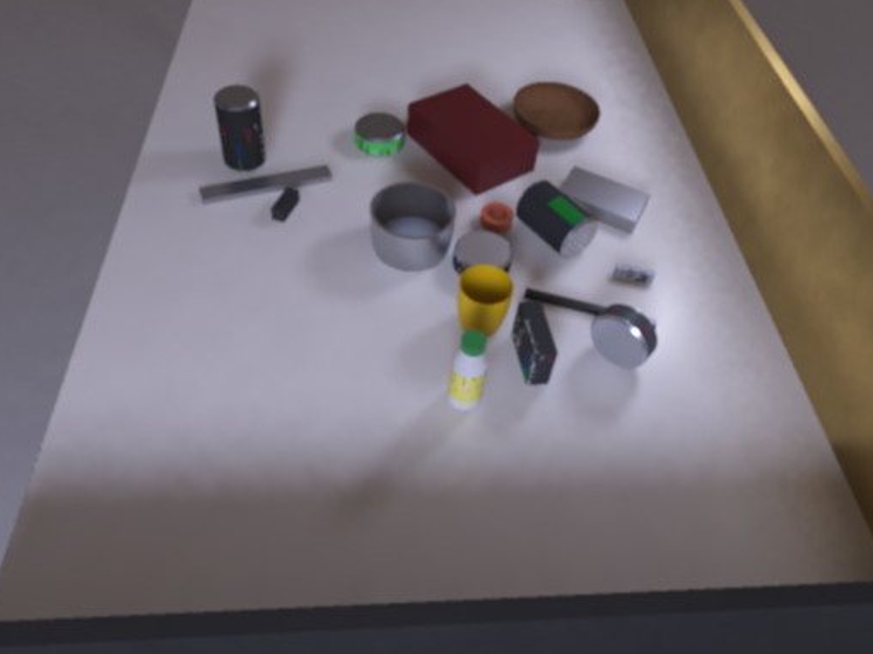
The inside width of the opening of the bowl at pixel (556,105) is 6.1 in.
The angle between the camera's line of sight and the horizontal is 50 deg.
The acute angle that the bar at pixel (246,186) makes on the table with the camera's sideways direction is 22 deg.
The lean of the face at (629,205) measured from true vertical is 90 deg.
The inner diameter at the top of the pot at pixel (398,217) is 4.5 in.
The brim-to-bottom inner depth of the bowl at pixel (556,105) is 1.4 in.
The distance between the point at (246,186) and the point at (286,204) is 3.3 in.
